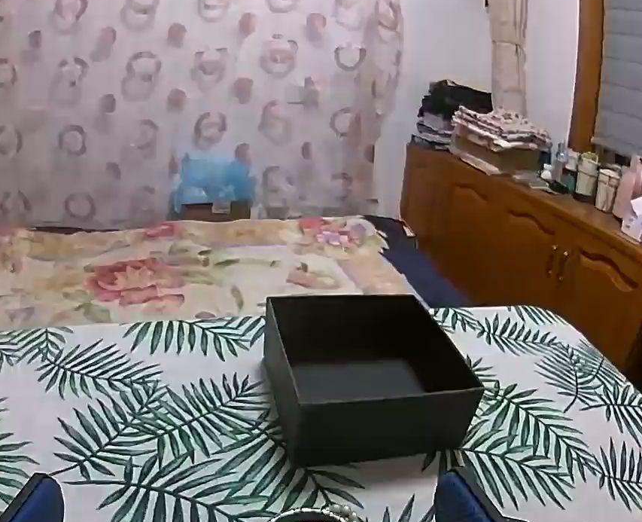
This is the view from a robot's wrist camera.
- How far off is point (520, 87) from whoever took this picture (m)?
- 1.996 metres
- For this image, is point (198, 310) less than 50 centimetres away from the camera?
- No
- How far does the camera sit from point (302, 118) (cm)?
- 216.2 centimetres
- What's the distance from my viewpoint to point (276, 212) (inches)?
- 89.4 inches
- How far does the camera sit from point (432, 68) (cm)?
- 224.0 centimetres
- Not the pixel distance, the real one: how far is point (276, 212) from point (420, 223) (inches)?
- 28.5 inches
